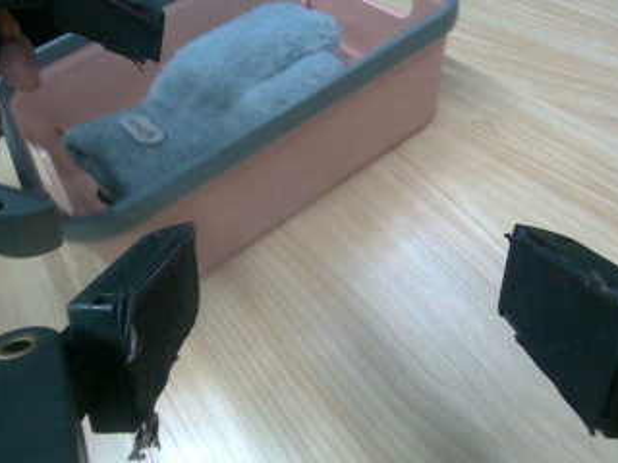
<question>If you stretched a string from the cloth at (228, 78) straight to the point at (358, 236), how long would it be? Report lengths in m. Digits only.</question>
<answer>0.13</answer>
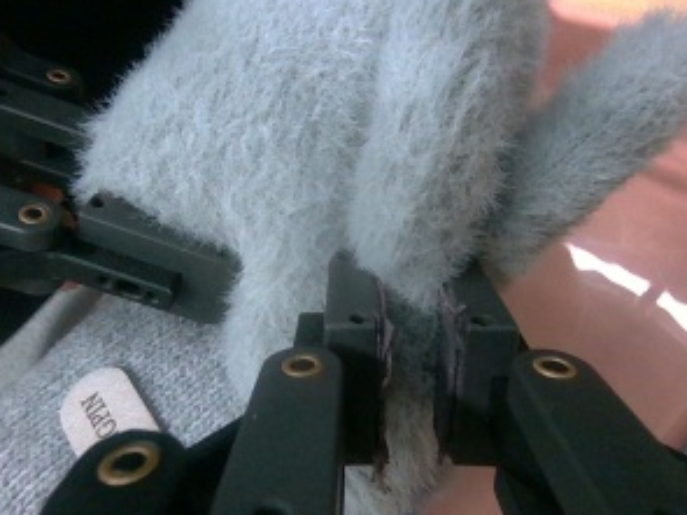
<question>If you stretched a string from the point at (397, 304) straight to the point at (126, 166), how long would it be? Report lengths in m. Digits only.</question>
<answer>0.07</answer>
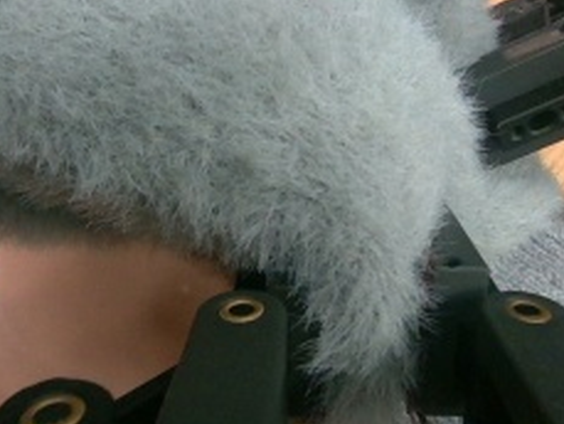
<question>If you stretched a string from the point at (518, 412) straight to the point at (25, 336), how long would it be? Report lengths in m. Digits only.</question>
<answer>0.18</answer>
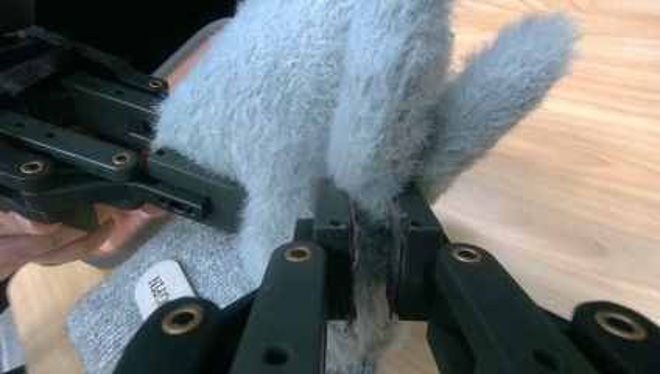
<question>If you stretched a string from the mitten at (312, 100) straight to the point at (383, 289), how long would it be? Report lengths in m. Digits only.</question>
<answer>0.05</answer>
